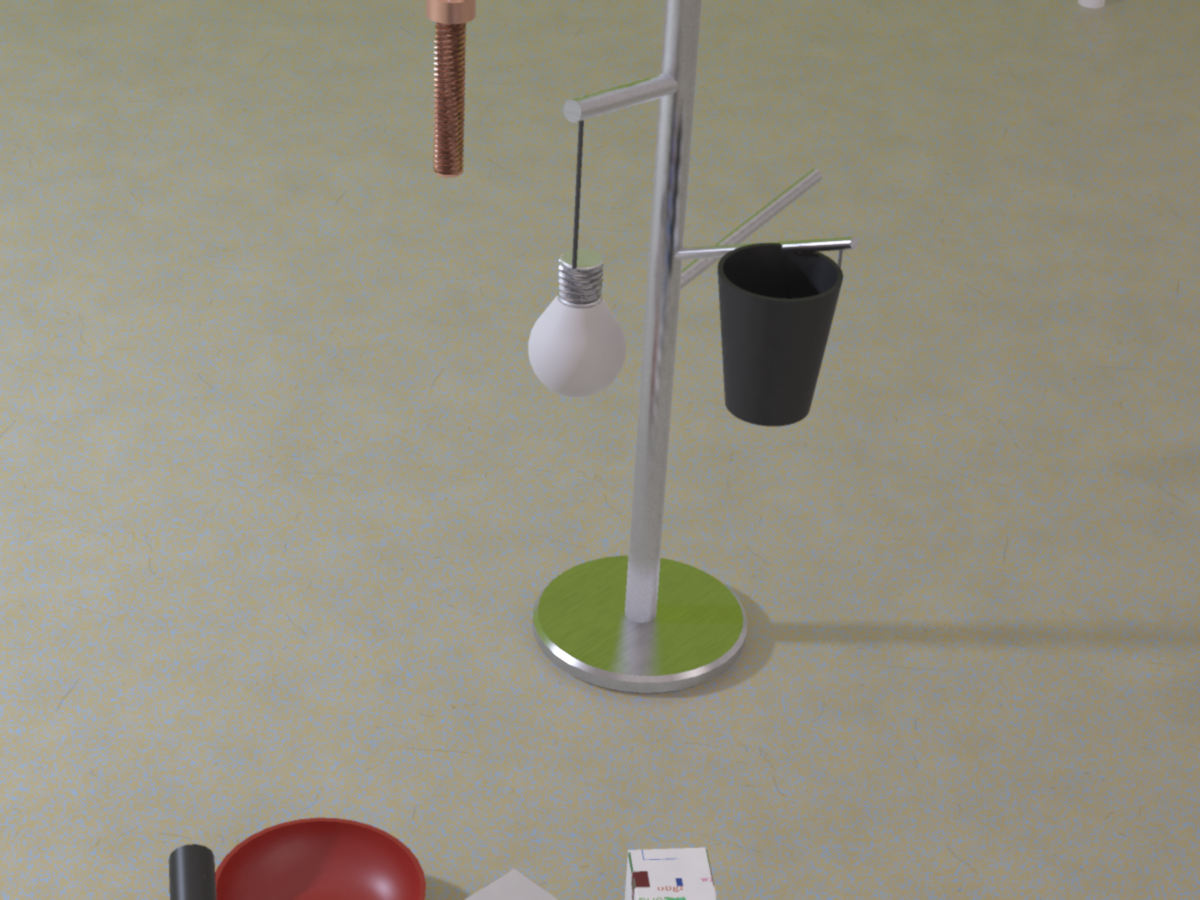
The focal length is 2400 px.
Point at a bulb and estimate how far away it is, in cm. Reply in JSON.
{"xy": [578, 332], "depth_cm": 137.4}
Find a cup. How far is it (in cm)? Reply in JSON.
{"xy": [774, 329], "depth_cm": 131.7}
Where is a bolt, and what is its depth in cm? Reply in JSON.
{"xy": [449, 82], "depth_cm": 150.4}
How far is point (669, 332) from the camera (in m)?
1.45
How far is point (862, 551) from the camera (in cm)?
166.7
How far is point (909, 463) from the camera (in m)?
1.77
